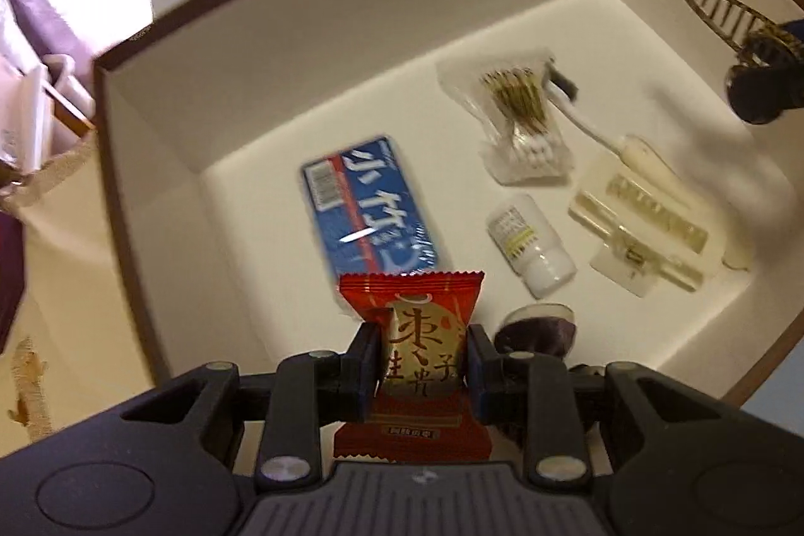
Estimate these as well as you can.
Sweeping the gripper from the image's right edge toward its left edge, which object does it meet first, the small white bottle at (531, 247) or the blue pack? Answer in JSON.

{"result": "the small white bottle"}

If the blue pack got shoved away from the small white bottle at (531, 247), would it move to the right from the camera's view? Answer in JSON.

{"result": "no"}

